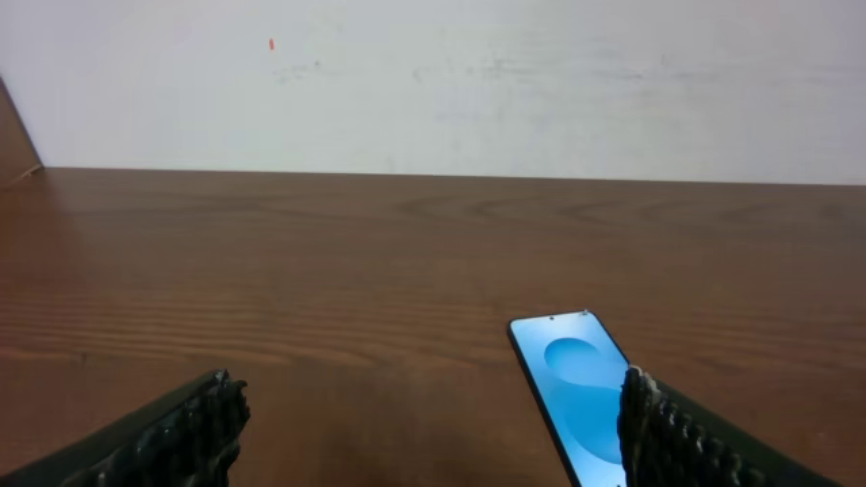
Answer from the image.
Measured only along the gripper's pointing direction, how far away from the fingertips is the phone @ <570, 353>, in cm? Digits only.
18
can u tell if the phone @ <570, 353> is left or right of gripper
right
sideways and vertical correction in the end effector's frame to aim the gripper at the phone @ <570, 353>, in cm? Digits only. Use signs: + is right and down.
(10, 14)
